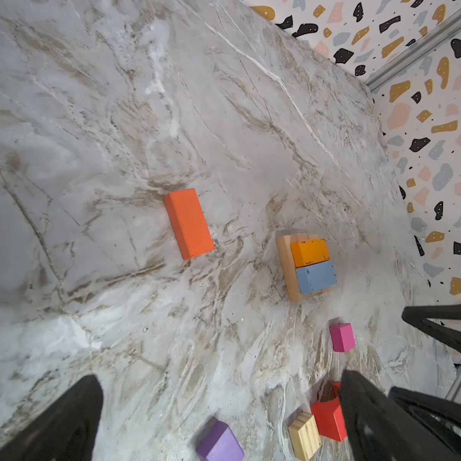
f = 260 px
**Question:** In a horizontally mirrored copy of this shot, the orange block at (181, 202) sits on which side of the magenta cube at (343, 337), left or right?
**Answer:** Right

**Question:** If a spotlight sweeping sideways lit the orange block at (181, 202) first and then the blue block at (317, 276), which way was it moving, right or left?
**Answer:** Right

